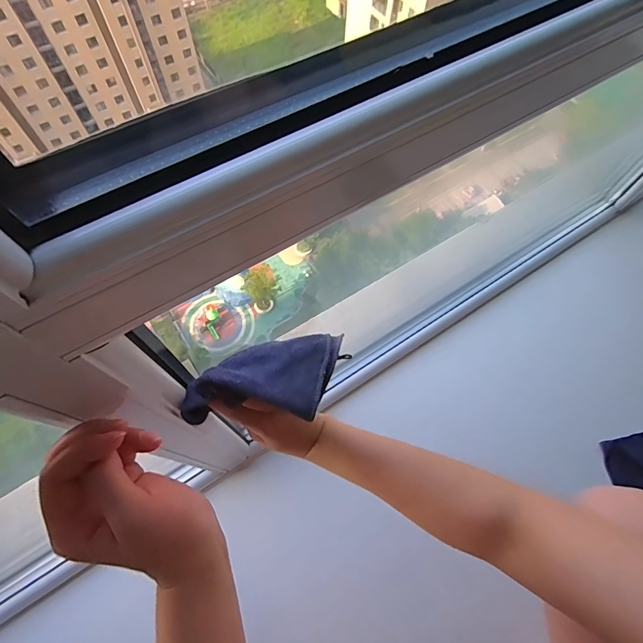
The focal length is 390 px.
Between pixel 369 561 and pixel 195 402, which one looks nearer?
pixel 195 402

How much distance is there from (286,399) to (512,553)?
9.29 inches

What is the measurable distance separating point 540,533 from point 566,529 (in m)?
0.020

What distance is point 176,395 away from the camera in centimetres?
32.5

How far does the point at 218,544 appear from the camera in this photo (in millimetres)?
255

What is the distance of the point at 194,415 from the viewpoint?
0.328m

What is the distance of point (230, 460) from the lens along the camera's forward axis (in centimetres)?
58.4

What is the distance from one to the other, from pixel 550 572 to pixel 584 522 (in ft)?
0.160

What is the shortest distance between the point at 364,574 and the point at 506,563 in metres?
0.300

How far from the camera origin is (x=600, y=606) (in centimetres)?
28.1

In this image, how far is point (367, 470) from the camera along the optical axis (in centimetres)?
40.3

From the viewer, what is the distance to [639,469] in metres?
0.673

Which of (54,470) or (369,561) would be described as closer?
(54,470)

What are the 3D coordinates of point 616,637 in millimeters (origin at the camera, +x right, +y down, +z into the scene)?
(202, 216, 267)

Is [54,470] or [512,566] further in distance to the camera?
[512,566]

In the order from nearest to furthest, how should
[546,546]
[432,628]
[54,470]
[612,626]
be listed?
1. [54,470]
2. [612,626]
3. [546,546]
4. [432,628]

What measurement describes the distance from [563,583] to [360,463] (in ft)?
0.620

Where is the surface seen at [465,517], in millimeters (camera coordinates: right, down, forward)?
(133, 181, 360)

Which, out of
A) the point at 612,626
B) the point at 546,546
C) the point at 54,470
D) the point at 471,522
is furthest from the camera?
the point at 471,522

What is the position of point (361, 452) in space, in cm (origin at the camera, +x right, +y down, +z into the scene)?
(4.2, 13.7, 40.9)

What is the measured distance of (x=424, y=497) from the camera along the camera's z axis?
1.244 ft

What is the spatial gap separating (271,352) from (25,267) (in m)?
0.222

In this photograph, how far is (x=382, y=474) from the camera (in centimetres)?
39.8
